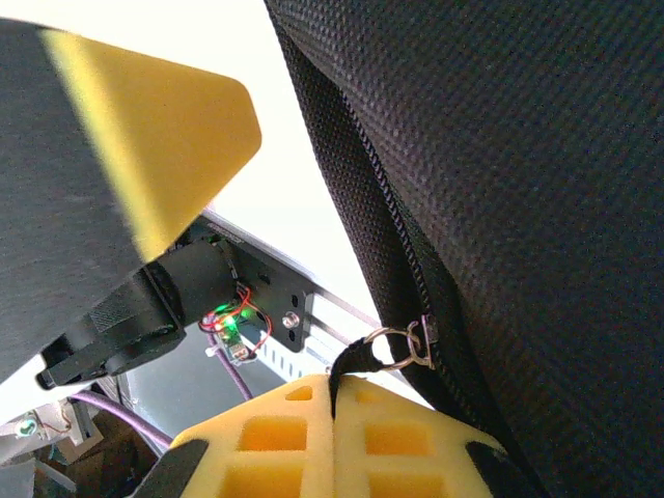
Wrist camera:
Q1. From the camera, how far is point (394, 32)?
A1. 6.5 cm.

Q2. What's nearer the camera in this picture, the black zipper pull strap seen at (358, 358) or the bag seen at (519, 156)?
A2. The bag.

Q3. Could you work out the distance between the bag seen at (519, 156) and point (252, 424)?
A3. 6.0 cm.

